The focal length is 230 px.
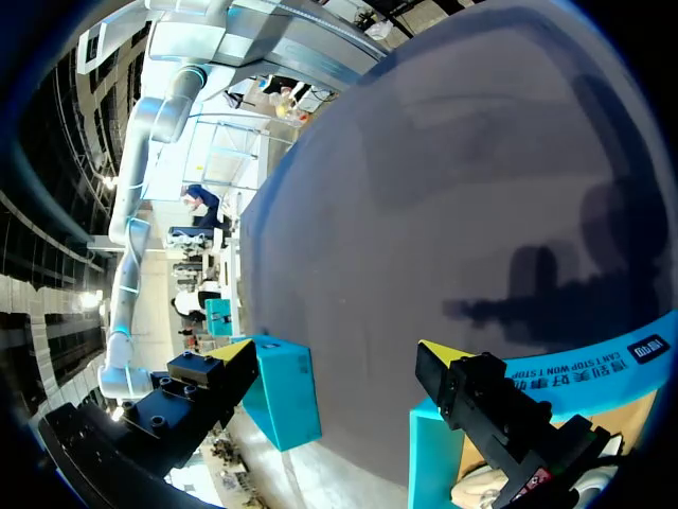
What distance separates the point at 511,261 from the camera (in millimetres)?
217

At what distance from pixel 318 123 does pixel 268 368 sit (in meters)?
0.677

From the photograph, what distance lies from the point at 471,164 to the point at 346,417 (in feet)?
1.841

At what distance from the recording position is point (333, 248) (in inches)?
19.54

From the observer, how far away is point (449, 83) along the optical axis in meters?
0.260

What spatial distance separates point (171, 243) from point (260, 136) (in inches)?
98.48

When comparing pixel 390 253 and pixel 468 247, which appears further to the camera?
pixel 390 253

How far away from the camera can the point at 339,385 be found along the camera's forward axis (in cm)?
46.1

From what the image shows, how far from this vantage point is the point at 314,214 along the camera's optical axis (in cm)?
56.2

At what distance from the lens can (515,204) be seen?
21.0 cm

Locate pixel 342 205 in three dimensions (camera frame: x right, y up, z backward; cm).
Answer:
(1.2, 11.8, -47.6)

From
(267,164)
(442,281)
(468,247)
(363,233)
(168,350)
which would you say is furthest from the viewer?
(168,350)

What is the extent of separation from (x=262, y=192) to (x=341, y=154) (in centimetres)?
54.8

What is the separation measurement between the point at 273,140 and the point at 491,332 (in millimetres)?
3576

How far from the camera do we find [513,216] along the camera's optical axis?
0.699 ft

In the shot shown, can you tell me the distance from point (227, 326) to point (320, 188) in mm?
1393

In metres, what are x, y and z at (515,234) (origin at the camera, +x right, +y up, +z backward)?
(0.221, 0.031, -0.212)

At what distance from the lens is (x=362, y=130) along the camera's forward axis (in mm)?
429

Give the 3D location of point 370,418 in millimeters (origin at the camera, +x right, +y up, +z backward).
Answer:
(69, -330, -379)

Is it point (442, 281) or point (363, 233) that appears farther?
point (363, 233)

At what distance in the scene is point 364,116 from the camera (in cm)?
42.3

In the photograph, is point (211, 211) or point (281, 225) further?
point (211, 211)

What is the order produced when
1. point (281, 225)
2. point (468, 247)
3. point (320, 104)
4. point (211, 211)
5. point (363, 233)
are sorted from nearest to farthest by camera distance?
1. point (468, 247)
2. point (363, 233)
3. point (281, 225)
4. point (320, 104)
5. point (211, 211)
